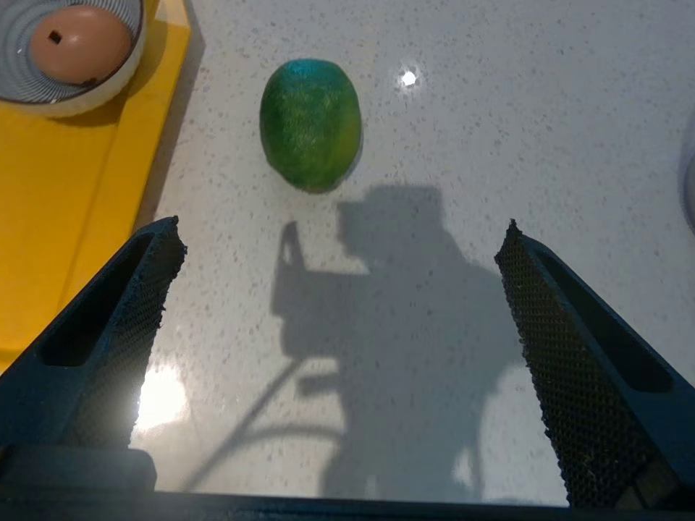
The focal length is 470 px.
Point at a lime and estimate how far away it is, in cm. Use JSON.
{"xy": [309, 123], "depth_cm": 27.3}
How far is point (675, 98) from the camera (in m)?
0.367
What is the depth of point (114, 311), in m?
0.091
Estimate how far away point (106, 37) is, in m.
0.275
